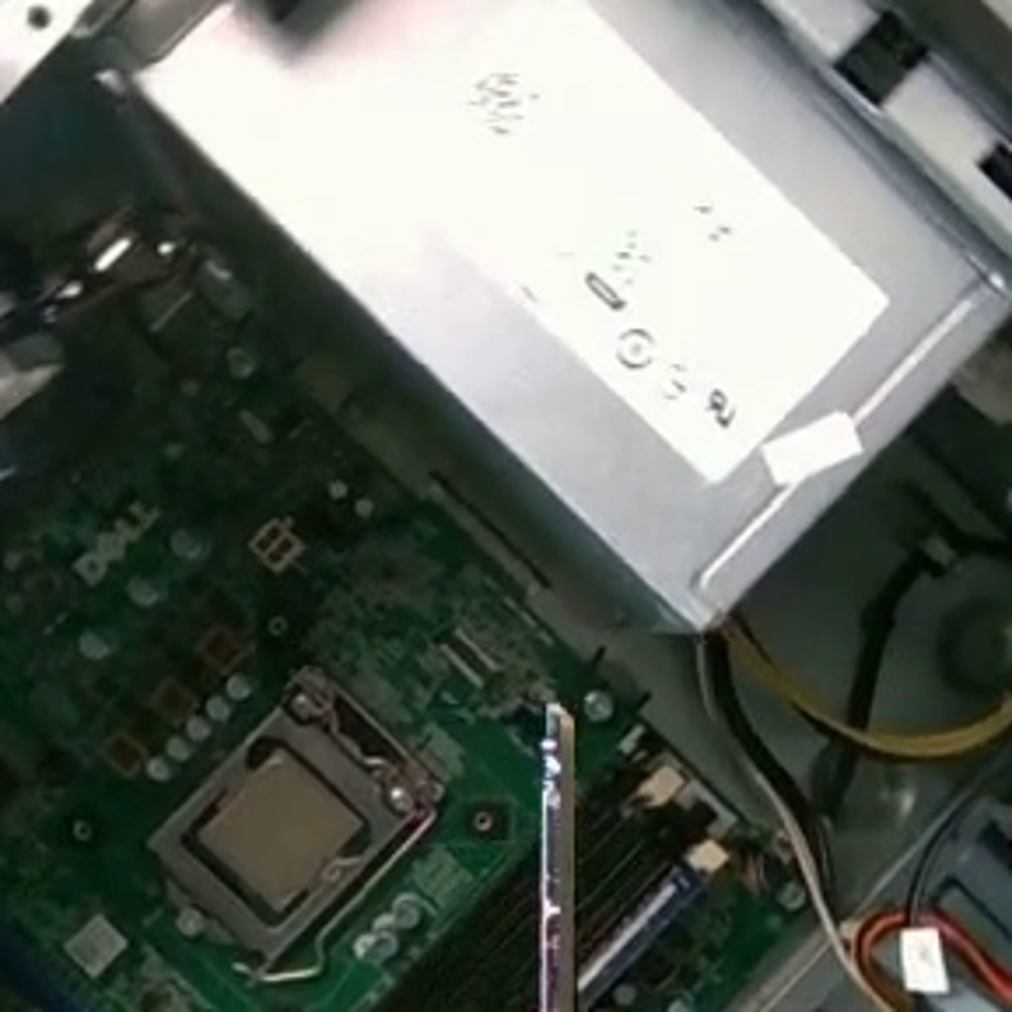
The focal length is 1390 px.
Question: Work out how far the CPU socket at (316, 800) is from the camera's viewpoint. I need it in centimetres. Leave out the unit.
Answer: 36.4

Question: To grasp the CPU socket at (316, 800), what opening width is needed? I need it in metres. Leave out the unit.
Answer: 0.066

